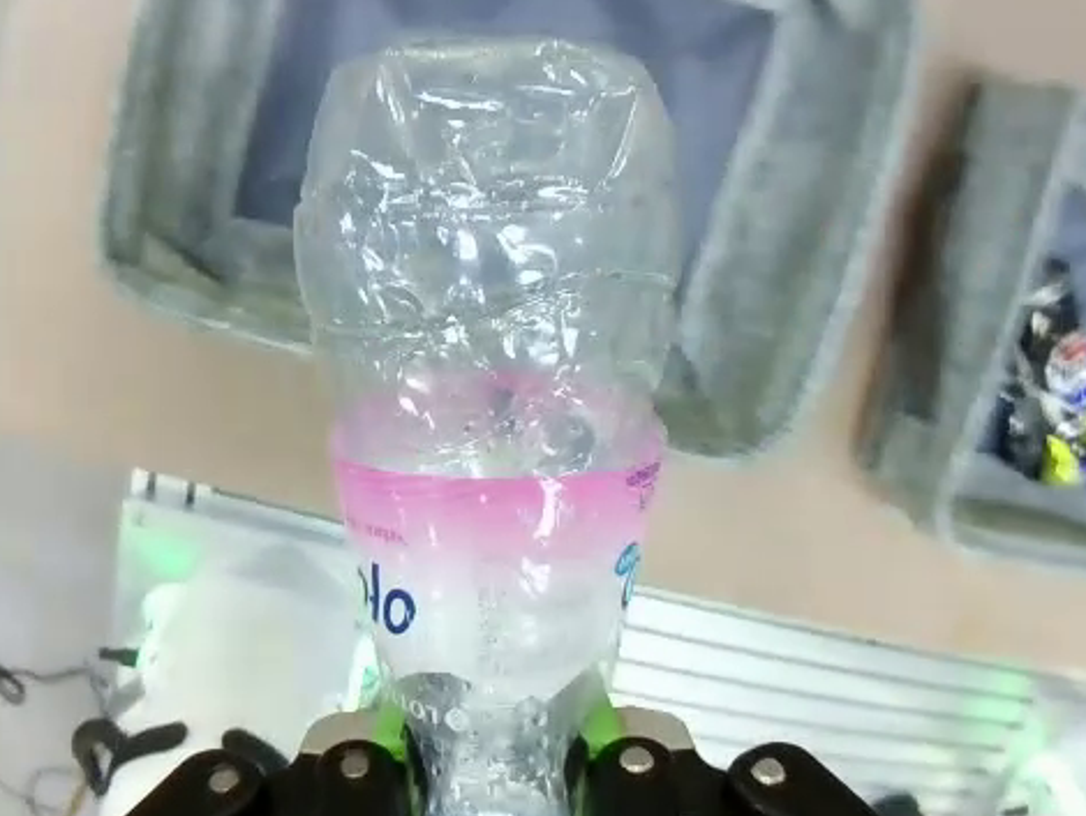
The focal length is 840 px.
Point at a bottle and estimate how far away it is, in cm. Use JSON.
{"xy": [491, 250], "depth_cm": 9.5}
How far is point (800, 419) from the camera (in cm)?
31.3
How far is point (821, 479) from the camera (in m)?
0.411
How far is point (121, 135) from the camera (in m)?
0.282
